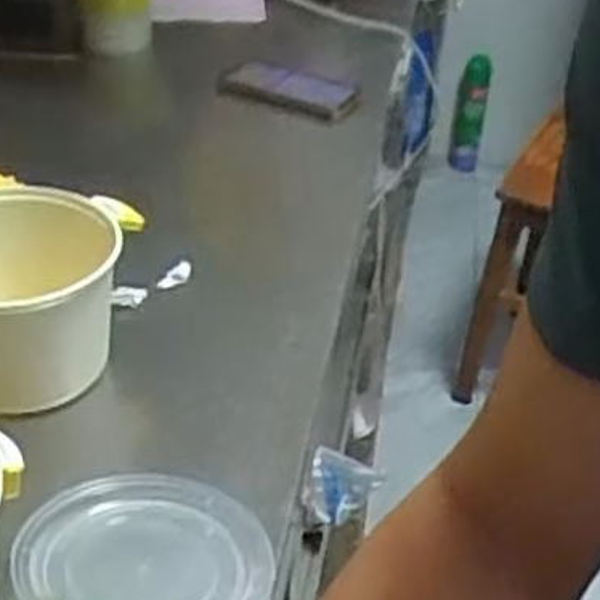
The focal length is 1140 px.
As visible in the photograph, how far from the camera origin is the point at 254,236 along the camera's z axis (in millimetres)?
1534

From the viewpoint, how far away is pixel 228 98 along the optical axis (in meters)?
1.36

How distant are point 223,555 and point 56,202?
1.120 feet

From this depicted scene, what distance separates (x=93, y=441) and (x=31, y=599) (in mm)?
217

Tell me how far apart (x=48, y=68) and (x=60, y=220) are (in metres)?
0.63

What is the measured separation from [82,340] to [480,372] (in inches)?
55.70

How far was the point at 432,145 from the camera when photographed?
2733 millimetres

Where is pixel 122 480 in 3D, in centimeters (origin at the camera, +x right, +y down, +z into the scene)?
(-12.8, 13.1, 81.7)

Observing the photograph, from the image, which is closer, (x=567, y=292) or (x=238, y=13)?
(x=567, y=292)

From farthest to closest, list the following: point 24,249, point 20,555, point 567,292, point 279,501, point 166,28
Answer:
point 166,28 > point 24,249 > point 279,501 > point 20,555 > point 567,292

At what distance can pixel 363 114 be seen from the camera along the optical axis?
4.922ft

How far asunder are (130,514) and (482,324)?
1.46 metres

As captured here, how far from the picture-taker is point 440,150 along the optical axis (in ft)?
9.12

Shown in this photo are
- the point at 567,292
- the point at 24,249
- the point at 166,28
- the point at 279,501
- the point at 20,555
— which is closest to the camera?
the point at 567,292

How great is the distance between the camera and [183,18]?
5.417 feet

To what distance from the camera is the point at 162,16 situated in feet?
5.29

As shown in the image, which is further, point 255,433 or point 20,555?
point 255,433

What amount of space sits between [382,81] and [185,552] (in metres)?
0.84

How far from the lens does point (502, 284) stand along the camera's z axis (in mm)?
2025

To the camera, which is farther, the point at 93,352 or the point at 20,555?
the point at 93,352

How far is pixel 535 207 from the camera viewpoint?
1994 mm

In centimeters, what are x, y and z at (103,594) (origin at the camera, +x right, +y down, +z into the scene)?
(-12.7, 19.1, 72.6)

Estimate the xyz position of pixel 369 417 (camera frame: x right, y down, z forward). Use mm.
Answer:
(115, 195, 1883)
